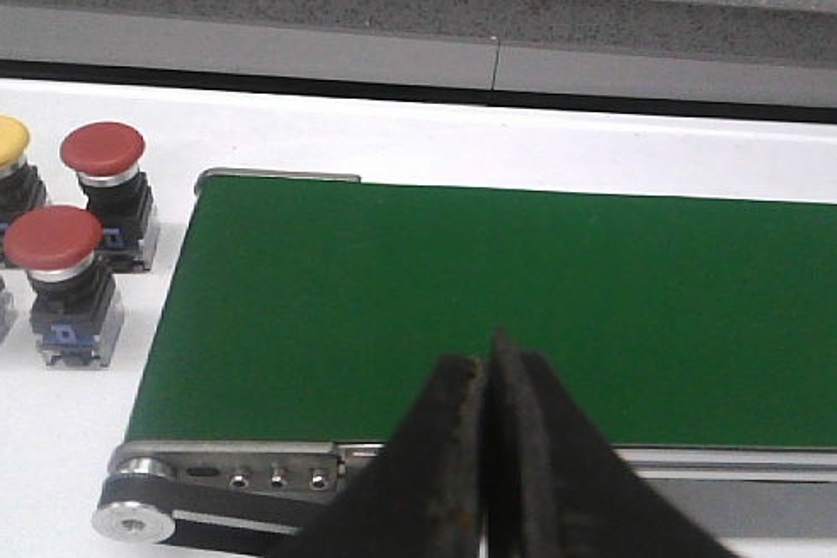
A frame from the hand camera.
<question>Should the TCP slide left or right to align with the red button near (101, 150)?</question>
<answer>Left</answer>
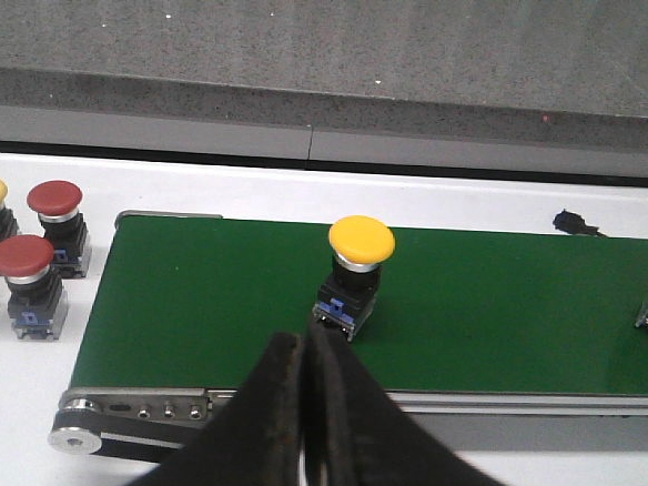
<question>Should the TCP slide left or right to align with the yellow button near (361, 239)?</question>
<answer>Right</answer>
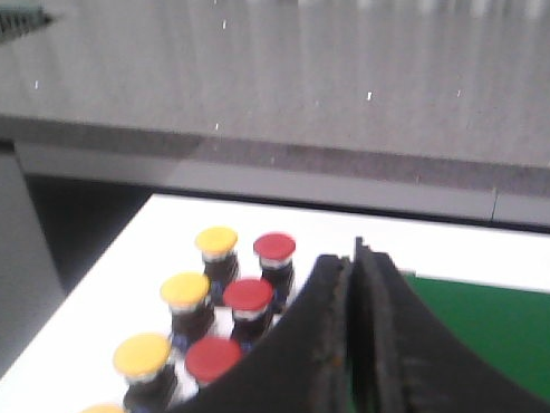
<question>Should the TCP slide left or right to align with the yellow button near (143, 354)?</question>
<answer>Left</answer>
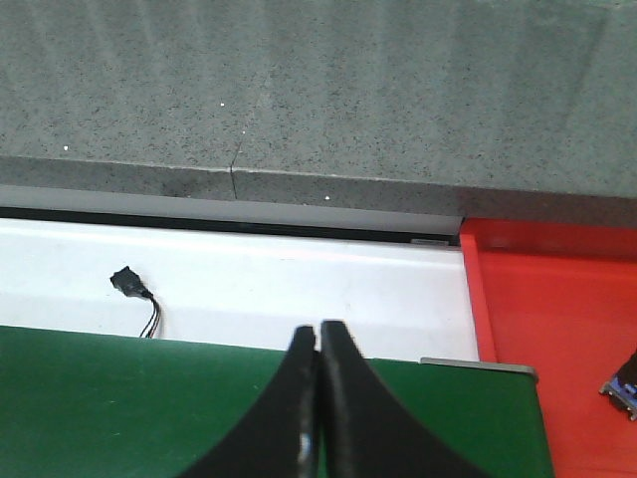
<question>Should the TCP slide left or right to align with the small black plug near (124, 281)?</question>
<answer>Left</answer>
